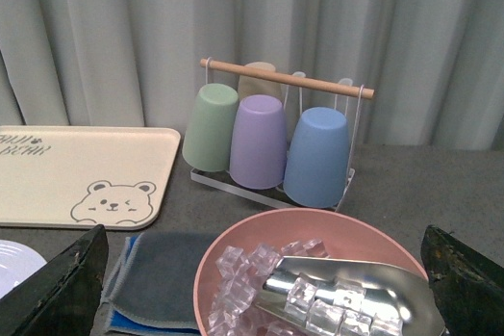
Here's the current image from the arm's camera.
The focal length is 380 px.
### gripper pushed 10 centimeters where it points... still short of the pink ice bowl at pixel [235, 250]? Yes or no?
Yes.

